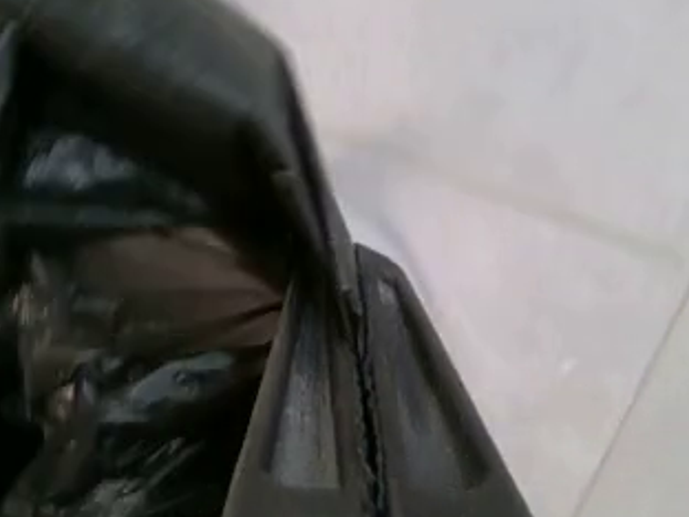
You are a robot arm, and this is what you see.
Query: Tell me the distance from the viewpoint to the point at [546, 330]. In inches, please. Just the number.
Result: 13.4
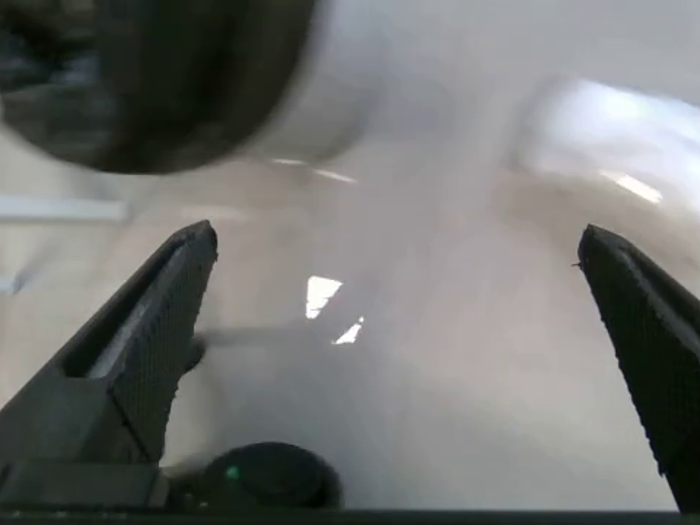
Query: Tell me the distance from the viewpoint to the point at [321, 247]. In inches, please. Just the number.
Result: 21.1
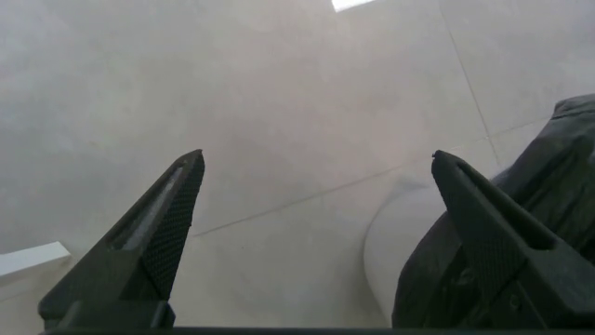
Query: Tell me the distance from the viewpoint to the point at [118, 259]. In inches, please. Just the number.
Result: 3.8
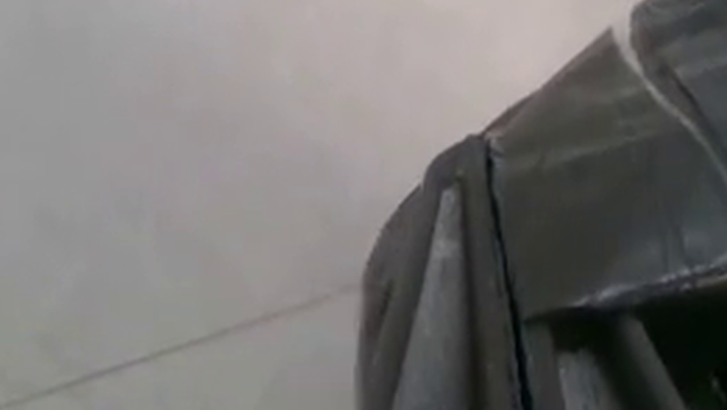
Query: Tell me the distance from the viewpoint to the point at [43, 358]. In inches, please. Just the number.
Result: 17.1
